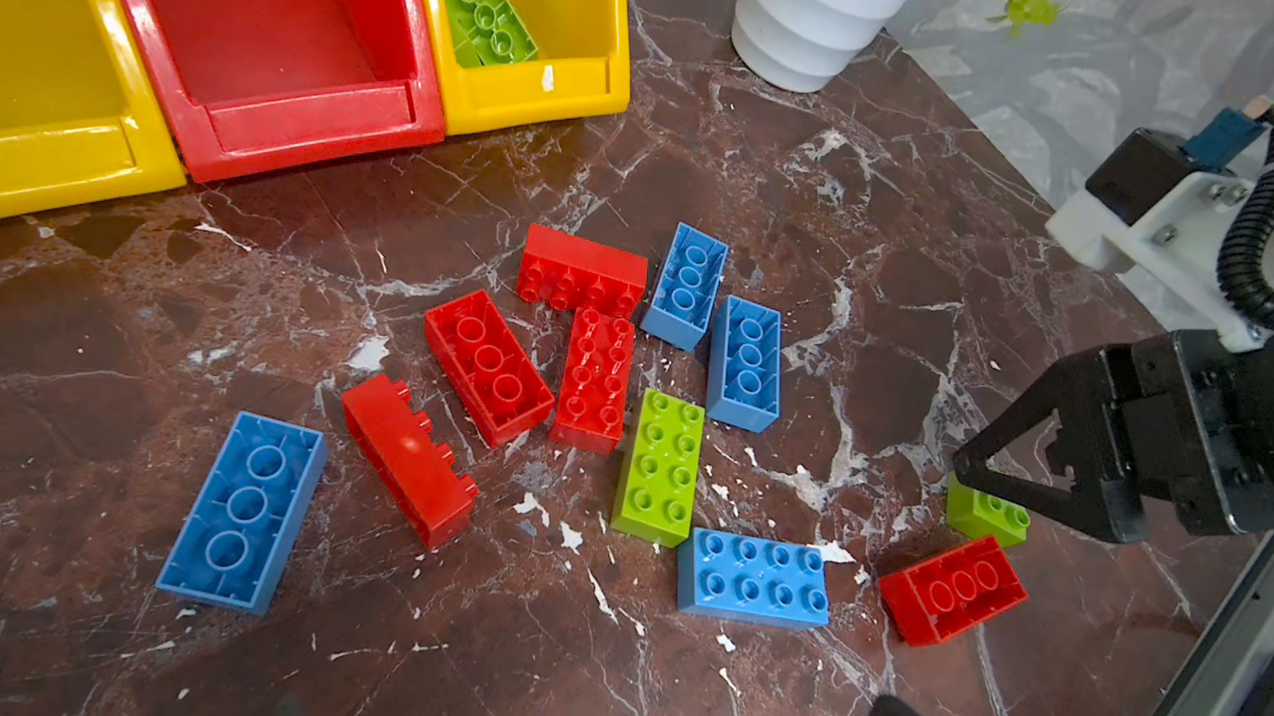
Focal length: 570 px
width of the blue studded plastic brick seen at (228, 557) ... 4 centimetres
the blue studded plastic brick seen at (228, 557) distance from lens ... 21 centimetres
